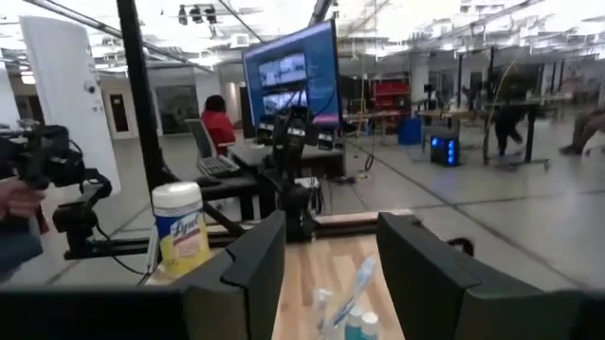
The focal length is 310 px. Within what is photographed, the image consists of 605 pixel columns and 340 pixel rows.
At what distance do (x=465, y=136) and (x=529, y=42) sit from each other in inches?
68.02

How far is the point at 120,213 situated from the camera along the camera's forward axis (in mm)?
3552

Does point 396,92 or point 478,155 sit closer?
point 478,155

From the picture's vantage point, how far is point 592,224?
2784 mm

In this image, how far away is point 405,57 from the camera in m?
5.667

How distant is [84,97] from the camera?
12.851ft

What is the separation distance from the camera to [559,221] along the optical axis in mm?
2904

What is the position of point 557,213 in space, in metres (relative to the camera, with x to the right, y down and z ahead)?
(2.564, 0.439, 3.067)

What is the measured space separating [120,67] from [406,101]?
5.114 m

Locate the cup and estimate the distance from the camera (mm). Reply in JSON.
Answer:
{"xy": [322, 303], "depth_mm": 601}

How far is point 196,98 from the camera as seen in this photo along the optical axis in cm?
537.9

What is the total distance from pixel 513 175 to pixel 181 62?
215.47 inches

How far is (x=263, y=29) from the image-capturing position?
16.777ft

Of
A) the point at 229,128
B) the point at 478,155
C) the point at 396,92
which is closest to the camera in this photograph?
the point at 229,128

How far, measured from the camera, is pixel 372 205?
3.542 metres

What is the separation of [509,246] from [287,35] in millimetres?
2438

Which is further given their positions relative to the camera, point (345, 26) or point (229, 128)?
point (345, 26)

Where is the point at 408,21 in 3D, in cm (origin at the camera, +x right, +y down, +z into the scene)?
(187.3, -263.6, 543.2)
